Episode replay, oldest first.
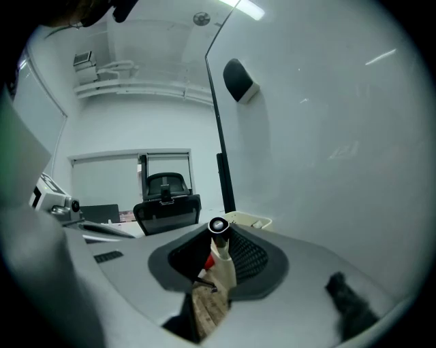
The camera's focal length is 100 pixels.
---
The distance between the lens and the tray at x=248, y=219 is 0.20 metres.
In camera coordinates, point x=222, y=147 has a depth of 0.29 metres.
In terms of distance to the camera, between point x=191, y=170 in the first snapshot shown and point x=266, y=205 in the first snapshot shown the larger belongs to point x=191, y=170 in the first snapshot shown.
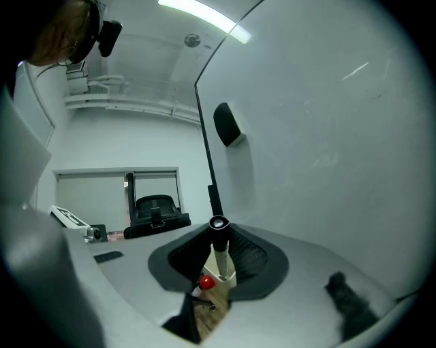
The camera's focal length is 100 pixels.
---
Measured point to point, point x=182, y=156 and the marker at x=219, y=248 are 1.95 metres apart.
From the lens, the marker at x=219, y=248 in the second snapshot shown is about 0.10 metres away.
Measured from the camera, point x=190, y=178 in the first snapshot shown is 1.79 metres away.
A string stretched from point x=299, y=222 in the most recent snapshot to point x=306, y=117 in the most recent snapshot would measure 0.16 metres.
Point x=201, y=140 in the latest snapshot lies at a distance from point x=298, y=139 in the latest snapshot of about 2.30 metres.
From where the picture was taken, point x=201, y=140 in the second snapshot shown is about 2.25 metres away.
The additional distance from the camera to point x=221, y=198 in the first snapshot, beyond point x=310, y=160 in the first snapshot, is 1.78 metres.
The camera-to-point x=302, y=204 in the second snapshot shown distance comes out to 0.13 metres.
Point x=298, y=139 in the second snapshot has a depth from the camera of 0.13 metres.
